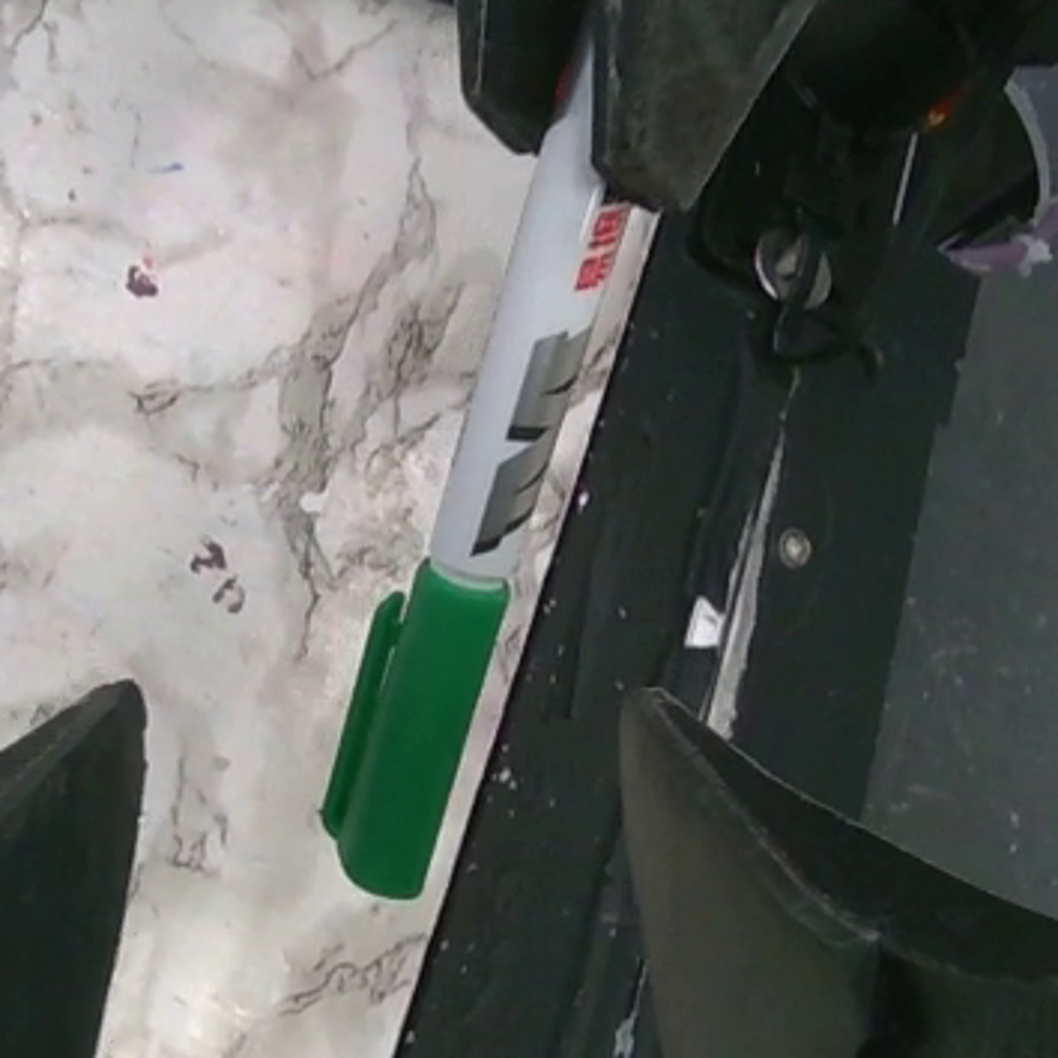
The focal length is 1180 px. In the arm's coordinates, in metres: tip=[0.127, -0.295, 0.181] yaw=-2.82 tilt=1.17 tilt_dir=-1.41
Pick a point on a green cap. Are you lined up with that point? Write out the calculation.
Green cap: at (428, 650)
Spot straight below the gripper: (381, 715)
Error right in the image ≈ -0.002 m
Error up in the image ≈ 0.004 m
Image right, in the arm's axes = (cos(yaw), sin(yaw)) = (cos(-2.82), sin(-2.82)) = (-0.949, -0.316)
Image up, in the arm's axes = (-sin(yaw), cos(yaw)) = (0.316, -0.949)
Move = error right × image right + error up × image up = -0.002 × (-0.949, -0.316) + 0.004 × (0.316, -0.949) = (0.003, -0.003) m
Goal = tip + move = (0.127, -0.295) + (0.003, -0.003) = (0.130, -0.298) m
Distance to move = √(0.003² + (-0.003)²) = 0.004 m
Lined up (within 0.02 m)? 0.004 < 0.02, so yes
